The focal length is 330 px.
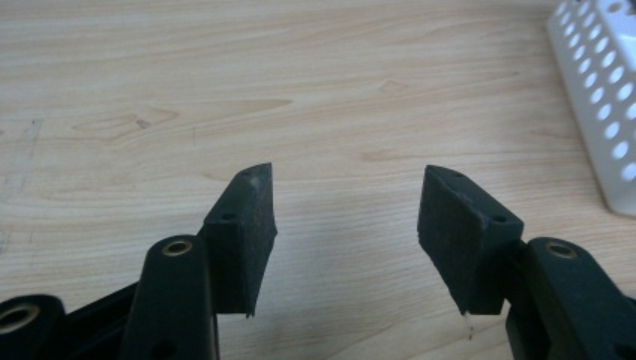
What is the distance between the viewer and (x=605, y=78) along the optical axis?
198 millimetres

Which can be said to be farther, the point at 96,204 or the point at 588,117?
the point at 588,117

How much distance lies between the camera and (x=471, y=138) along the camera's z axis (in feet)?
0.677

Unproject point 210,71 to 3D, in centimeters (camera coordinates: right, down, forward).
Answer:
(-7.6, -7.7, 23.0)

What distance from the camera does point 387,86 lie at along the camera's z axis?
0.230 metres

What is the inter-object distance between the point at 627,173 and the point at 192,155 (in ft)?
0.777

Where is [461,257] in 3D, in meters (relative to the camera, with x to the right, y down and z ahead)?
(0.037, 0.020, 0.083)

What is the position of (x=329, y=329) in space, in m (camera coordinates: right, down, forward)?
(0.005, 0.065, 0.142)

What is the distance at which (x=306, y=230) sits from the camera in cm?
16.7

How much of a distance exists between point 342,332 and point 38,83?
25.0cm

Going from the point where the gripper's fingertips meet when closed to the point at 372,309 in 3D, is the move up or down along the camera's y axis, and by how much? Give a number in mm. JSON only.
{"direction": "down", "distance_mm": 51}

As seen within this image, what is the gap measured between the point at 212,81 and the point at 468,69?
18.8 centimetres

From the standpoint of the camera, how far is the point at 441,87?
231mm

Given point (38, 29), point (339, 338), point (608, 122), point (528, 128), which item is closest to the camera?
point (339, 338)

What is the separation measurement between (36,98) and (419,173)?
0.247m

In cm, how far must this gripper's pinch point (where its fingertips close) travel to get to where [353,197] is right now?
6.6

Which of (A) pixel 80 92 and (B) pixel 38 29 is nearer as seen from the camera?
(A) pixel 80 92

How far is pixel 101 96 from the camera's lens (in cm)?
21.2

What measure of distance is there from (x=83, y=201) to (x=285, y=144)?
0.113 meters

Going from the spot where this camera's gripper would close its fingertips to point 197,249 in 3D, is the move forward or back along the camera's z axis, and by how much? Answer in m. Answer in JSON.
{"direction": "back", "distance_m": 0.044}

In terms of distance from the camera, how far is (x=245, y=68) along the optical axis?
23.4 centimetres

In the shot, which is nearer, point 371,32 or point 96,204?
point 96,204

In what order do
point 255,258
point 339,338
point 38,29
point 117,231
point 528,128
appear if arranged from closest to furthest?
point 255,258, point 339,338, point 117,231, point 528,128, point 38,29

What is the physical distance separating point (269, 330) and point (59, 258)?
0.107 m

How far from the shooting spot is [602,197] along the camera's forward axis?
0.611 ft

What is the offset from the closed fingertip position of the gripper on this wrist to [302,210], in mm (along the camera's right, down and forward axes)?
(-18, 9, 59)

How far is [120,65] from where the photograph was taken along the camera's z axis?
230mm
